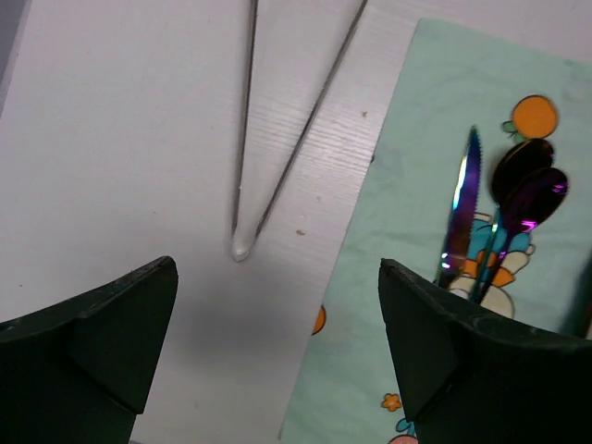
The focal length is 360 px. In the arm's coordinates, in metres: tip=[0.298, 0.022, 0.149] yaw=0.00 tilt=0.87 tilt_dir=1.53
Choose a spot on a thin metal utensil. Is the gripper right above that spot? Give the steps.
Thin metal utensil: at (239, 256)
Where the gripper would land: (276, 244)
Offset right in the picture ~ -0.029 m
Offset up in the picture ~ -0.009 m
Picture right, in the arm's axes = (cos(yaw), sin(yaw)) = (cos(0.00), sin(0.00)) = (1.000, 0.000)
Picture up, in the arm's axes = (-sin(yaw), cos(yaw)) = (0.000, 1.000)
Move = offset right * picture right + offset up * picture up = -0.029 * (1.000, 0.000) + (-0.009) * (0.000, 1.000) = (-0.029, -0.009) m
New position = tip + move = (0.298, 0.022) + (-0.029, -0.009) = (0.269, 0.013) m
Distance to move = sqrt((-0.029)**2 + (-0.009)**2) = 0.030 m
Lined up (within 0.02 m)? 0.030 >= 0.02, so no
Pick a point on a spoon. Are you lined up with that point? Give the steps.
Spoon: at (539, 194)
Where the gripper would land: (276, 244)
Offset right in the picture ~ 0.193 m
Offset up in the picture ~ 0.038 m
Picture right, in the arm's axes = (cos(yaw), sin(yaw)) = (cos(0.00), sin(0.00)) = (1.000, 0.000)
Picture up, in the arm's axes = (-sin(yaw), cos(yaw)) = (0.000, 1.000)
Move = offset right * picture right + offset up * picture up = 0.193 * (1.000, 0.000) + 0.038 * (0.000, 1.000) = (0.193, 0.038) m
New position = tip + move = (0.298, 0.022) + (0.193, 0.038) = (0.491, 0.060) m
Distance to move = sqrt(0.193**2 + 0.038**2) = 0.197 m
Lined up (within 0.02 m)? 0.197 >= 0.02, so no
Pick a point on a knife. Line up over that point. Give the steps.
Knife: at (455, 249)
Where the gripper would land: (276, 244)
Offset right in the picture ~ 0.142 m
Offset up in the picture ~ -0.003 m
Picture right, in the arm's axes = (cos(yaw), sin(yaw)) = (cos(0.00), sin(0.00)) = (1.000, 0.000)
Picture up, in the arm's axes = (-sin(yaw), cos(yaw)) = (0.000, 1.000)
Move = offset right * picture right + offset up * picture up = 0.142 * (1.000, 0.000) + (-0.003) * (0.000, 1.000) = (0.142, -0.003) m
New position = tip + move = (0.298, 0.022) + (0.142, -0.003) = (0.440, 0.019) m
Distance to move = sqrt(0.142**2 + (-0.003)**2) = 0.142 m
Lined up before moving (within 0.02 m)? 0.142 >= 0.02, so no
